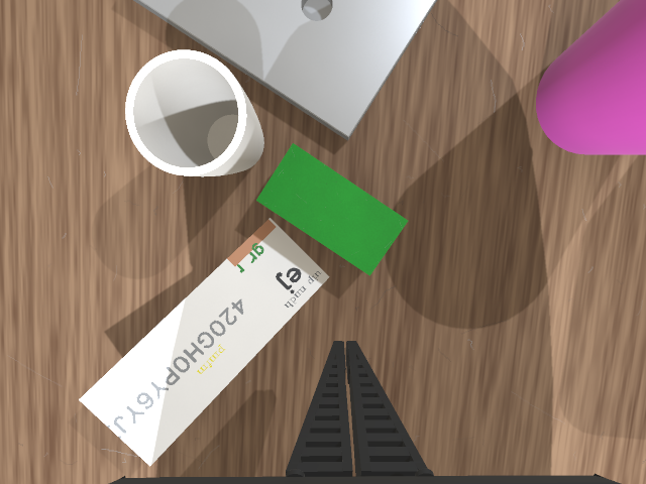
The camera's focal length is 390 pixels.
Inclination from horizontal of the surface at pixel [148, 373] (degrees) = 19
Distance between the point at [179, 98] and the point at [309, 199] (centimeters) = 7.6
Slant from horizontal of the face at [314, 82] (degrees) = 0
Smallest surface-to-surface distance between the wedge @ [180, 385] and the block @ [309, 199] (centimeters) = 0.7
